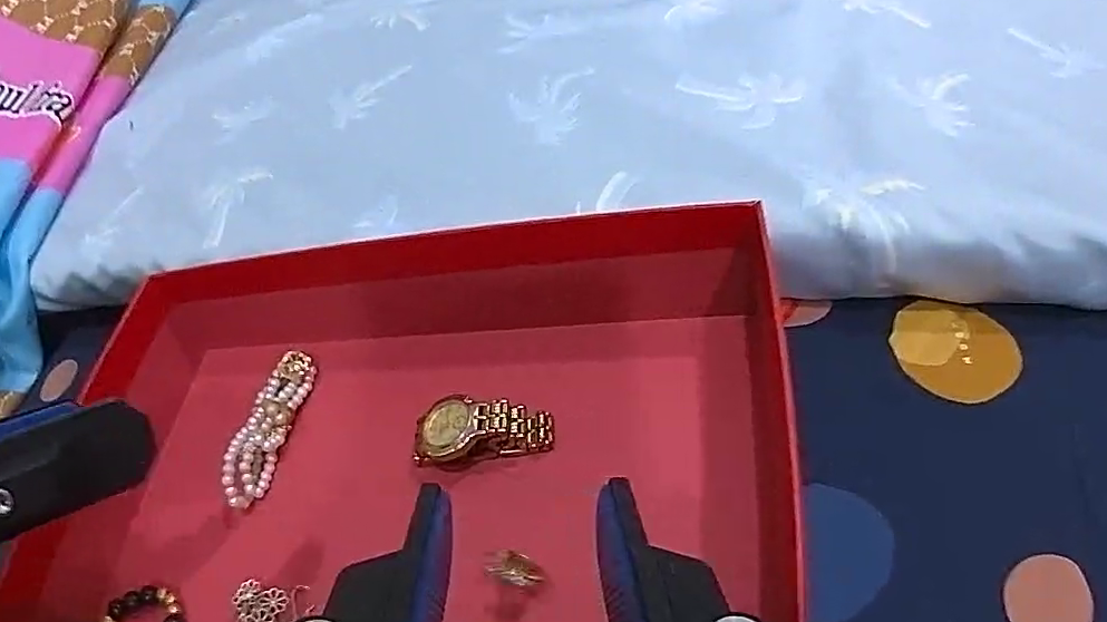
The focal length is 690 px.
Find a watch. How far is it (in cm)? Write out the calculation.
Position in the image: (482, 428)
Edges: (416, 431), (553, 431)
Span in the image = 553 - 416 = 137 px
True span ~ 4.4 cm
Distance = focal length * true span / span in the image = 690 * 4.4 / 137 = 22.2 cm
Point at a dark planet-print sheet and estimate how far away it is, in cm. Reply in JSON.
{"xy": [1077, 535], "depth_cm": 14.5}
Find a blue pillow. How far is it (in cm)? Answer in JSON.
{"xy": [740, 32], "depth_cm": 27.8}
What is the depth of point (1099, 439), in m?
0.159
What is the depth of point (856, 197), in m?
0.200
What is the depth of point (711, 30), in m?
0.283
